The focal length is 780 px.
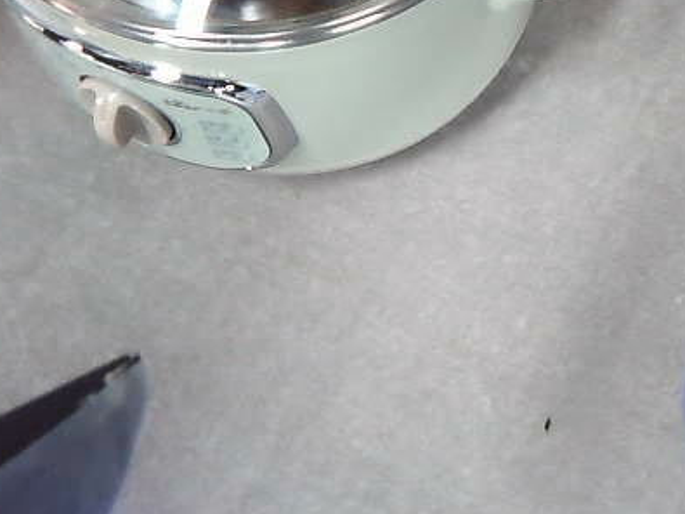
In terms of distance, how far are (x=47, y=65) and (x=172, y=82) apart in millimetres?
69

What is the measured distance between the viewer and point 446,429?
36.1 centimetres

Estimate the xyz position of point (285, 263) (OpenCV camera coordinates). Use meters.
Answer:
(-0.028, 0.003, 0.392)

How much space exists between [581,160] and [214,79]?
19.4 centimetres

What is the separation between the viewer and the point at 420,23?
281mm

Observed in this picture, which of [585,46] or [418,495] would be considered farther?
[585,46]

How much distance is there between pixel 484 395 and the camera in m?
0.36

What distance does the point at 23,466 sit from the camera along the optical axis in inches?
3.30

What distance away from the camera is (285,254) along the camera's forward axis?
1.290 ft

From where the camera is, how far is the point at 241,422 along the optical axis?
0.37 m

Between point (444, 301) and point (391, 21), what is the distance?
0.15 m

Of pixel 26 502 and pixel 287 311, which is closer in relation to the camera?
pixel 26 502

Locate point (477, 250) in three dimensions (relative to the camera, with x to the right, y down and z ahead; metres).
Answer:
(0.067, -0.003, 0.382)

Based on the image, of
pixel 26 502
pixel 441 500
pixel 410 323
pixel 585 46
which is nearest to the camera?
pixel 26 502

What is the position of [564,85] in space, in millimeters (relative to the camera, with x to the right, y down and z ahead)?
(116, -90, 398)

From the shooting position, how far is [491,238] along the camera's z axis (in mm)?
383

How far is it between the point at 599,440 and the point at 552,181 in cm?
12.8

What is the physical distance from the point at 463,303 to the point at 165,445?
0.501ft

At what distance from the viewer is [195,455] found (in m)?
0.37

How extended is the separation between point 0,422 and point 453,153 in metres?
0.33

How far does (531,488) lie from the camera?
0.09 meters

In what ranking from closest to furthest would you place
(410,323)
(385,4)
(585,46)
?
(385,4), (410,323), (585,46)

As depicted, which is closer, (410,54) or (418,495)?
(410,54)
